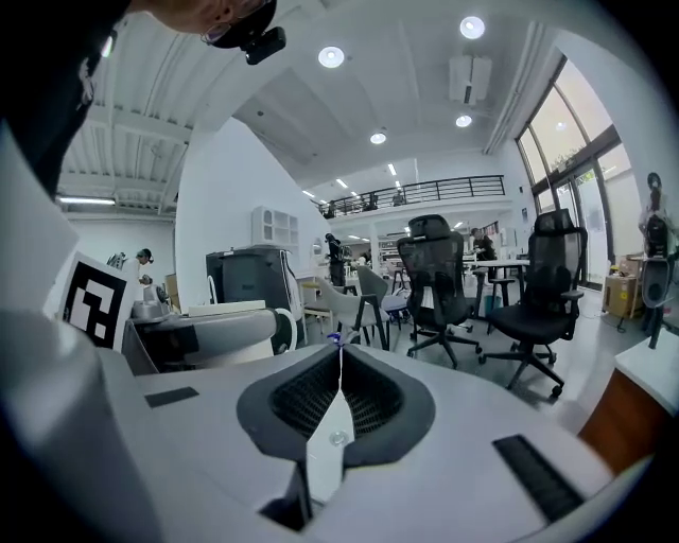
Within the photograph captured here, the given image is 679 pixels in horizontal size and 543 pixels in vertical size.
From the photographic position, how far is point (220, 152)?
1.854 meters

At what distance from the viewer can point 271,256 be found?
1.365 meters

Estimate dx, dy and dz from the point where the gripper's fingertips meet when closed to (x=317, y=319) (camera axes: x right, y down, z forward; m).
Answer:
(-0.339, 0.711, 2.155)

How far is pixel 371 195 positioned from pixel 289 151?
4.012 metres

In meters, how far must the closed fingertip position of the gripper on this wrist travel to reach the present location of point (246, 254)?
1.390

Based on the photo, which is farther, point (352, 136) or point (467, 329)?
point (352, 136)

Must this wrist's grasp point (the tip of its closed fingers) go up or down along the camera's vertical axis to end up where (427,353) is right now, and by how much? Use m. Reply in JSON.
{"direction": "down", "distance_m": 0.719}

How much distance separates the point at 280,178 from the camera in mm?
3279

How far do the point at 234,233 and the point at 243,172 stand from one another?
1.166 meters

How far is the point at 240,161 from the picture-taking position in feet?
7.406

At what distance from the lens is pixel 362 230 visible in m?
6.694

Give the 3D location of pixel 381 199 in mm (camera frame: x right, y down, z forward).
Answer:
(1600, -2713, 6052)

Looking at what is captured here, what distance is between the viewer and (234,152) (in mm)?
2132

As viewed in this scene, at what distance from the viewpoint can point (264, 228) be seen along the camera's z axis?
255.0cm

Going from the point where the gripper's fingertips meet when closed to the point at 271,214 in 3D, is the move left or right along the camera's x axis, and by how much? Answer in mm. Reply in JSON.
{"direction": "left", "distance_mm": 1263}

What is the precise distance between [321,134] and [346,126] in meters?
0.968

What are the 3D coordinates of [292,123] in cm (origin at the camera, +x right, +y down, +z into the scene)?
(-170.8, -500.6, 433.1)

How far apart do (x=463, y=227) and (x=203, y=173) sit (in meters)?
7.236

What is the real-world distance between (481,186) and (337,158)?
5.534 metres

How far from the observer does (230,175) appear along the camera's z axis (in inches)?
82.99

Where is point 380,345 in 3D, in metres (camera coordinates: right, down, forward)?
(0.387, 0.775, 1.483)

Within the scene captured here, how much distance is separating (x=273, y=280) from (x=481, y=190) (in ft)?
20.761

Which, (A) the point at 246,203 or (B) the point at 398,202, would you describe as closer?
(A) the point at 246,203

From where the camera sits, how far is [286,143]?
529.7cm

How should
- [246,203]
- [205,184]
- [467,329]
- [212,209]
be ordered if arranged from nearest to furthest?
[467,329], [205,184], [212,209], [246,203]

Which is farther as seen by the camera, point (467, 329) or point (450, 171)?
point (450, 171)

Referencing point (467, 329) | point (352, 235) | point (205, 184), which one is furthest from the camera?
point (352, 235)
